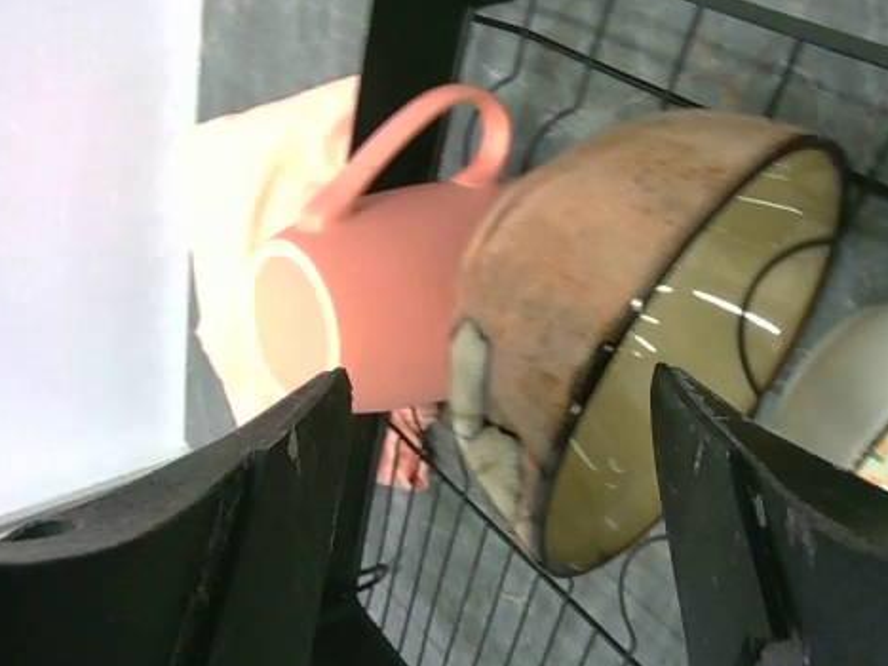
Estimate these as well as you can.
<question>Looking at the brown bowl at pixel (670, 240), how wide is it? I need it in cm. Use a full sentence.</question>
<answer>The brown bowl at pixel (670, 240) has a width of 10.3 cm.</answer>
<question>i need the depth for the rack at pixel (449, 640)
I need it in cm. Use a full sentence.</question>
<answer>In this image, the depth of the rack at pixel (449, 640) is roughly 41.4 cm.</answer>
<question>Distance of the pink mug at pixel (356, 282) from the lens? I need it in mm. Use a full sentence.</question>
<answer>The estimated depth of the pink mug at pixel (356, 282) from the camera is 226 mm.</answer>
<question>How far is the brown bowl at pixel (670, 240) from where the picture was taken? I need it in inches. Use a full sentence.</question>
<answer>The brown bowl at pixel (670, 240) has a depth from the camera of 5.6 in.</answer>
